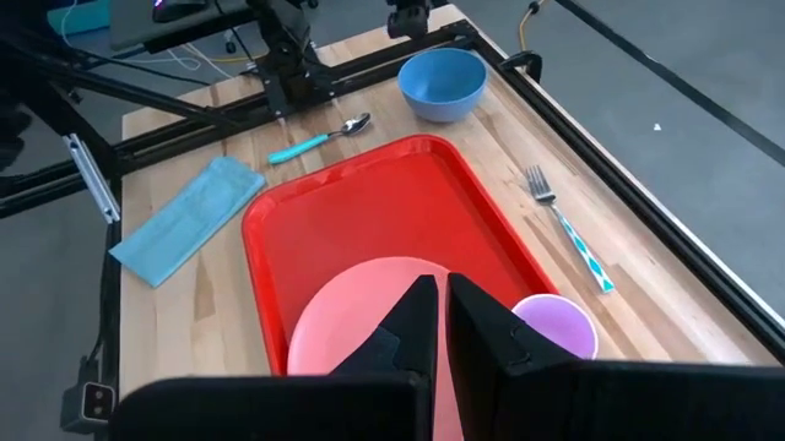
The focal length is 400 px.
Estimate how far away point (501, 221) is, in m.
0.546
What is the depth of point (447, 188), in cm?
61.2
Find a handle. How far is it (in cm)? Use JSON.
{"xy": [296, 151], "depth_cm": 69.2}
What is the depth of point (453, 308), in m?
0.085
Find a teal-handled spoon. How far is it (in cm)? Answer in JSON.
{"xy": [356, 124], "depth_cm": 70.5}
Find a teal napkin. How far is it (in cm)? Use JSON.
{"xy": [173, 234], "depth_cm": 61.6}
